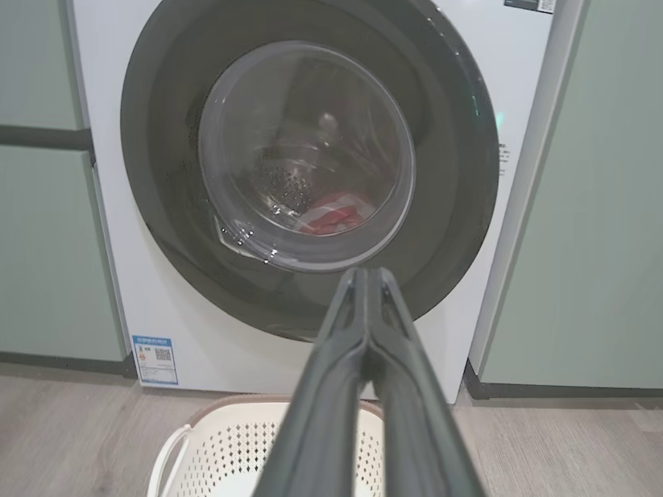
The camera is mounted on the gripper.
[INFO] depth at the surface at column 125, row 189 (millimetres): 606
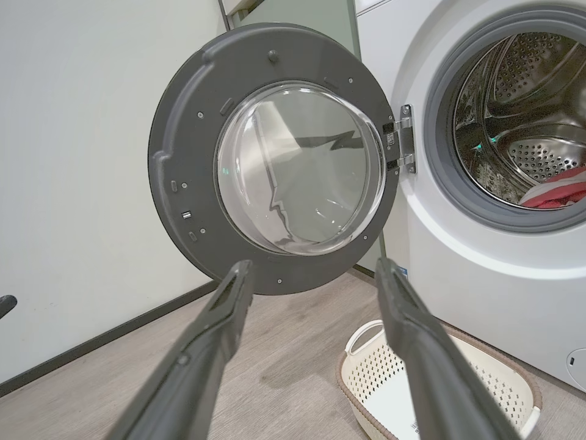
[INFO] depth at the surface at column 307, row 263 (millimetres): 581
